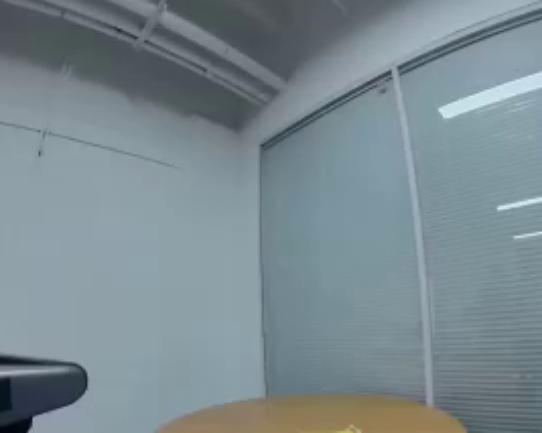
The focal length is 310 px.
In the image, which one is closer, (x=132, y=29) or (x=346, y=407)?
(x=346, y=407)

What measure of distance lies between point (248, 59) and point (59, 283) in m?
1.785

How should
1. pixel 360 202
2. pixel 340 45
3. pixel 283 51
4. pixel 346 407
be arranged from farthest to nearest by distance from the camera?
pixel 283 51
pixel 340 45
pixel 360 202
pixel 346 407

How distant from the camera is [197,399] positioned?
1642mm

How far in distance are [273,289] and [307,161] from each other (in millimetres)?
839

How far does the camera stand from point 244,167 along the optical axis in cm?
245.6

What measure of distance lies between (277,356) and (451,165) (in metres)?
1.444

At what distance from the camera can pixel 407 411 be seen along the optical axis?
86.3cm

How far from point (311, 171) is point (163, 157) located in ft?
3.304

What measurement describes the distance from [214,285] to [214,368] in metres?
0.541

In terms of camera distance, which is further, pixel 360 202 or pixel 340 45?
pixel 340 45

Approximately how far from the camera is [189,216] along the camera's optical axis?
6.862 ft

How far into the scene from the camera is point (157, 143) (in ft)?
7.009

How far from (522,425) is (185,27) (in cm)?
261.1

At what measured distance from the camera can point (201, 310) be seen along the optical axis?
74.29 inches

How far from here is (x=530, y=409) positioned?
2.341 ft

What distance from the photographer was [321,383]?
57.38 inches

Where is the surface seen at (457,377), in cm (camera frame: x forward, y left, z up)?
(96.1, -73.7, -61.9)

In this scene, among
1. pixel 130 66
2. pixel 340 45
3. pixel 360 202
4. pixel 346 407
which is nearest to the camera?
pixel 346 407

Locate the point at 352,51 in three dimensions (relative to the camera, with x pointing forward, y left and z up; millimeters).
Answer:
(1896, -486, 1079)

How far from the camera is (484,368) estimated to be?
895 mm

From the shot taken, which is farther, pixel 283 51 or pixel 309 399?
pixel 283 51

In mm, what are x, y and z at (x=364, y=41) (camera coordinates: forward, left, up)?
(1842, -550, 1133)
